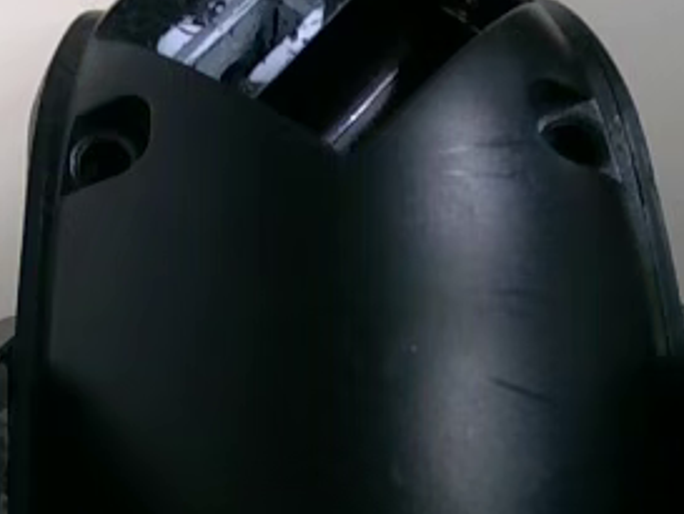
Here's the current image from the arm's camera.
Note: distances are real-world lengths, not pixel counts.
Pixel <146, 16> to pixel <595, 424>, how far? Spell it out.
Two inches.
Estimate the true distance between pixel <404, 314> and pixel <570, 106>. Spell it out.
One inch.
Quick one: depth of pixel <404, 314>? Spell it out.
Three inches.
Distance of pixel <595, 424> from the lens? Spell it out.
Three inches.
